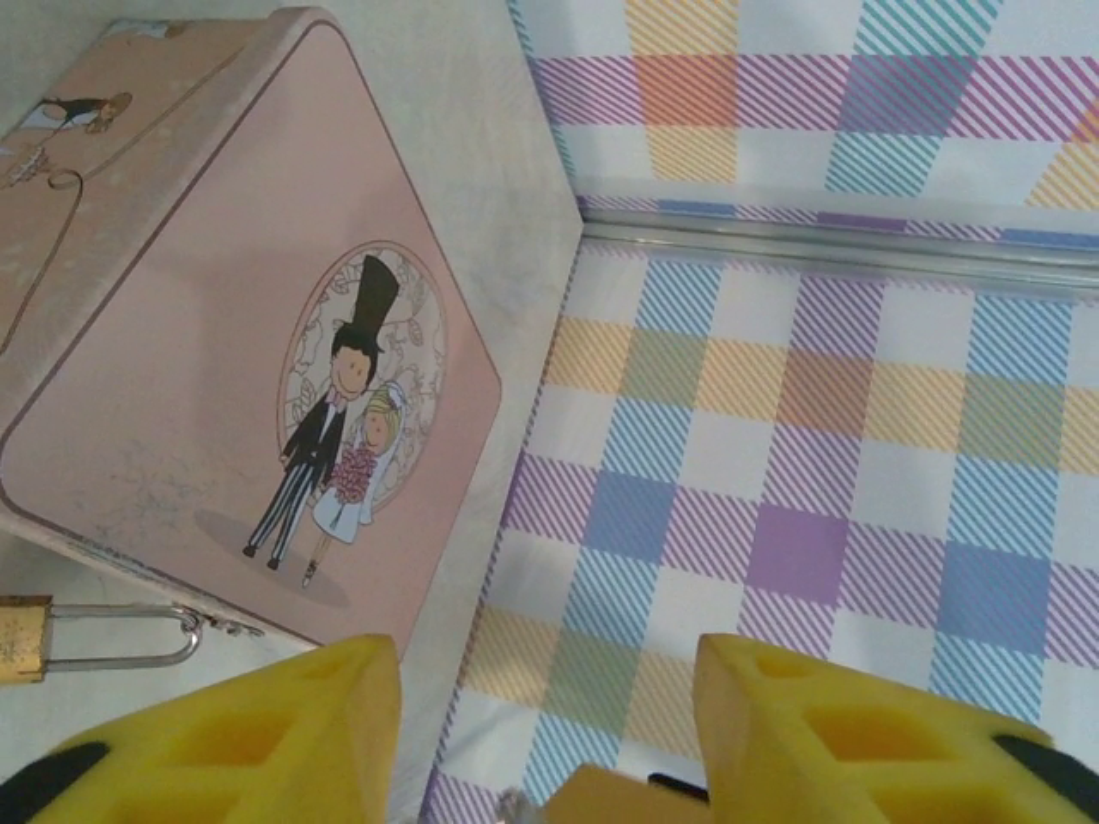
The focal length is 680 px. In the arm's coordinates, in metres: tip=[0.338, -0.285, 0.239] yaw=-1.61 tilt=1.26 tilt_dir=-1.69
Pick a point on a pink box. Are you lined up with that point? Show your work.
Pink box: at (206, 344)
Spot straight below the gripper: left of the image
Gap right in the image ~ 0.080 m
Gap up in the image ~ -0.002 m
Image right, in the arm's axes = (cos(yaw), sin(yaw)) = (cos(-1.61), sin(-1.61)) = (-0.039, -0.999)
Image up, in the arm's axes = (-sin(yaw), cos(yaw)) = (0.999, -0.039)
Move = gap right * image right + gap up * image up = 0.080 * (-0.039, -0.999) + (-0.002) * (0.999, -0.039) = (-0.005, -0.080) m
Target = tip + move = (0.338, -0.285) + (-0.005, -0.080) = (0.333, -0.365) m
Distance to move = sqrt((-0.005)**2 + (-0.080)**2) = 0.080 m
Lined up (within 0.02 m)? 0.080 >= 0.02, so no
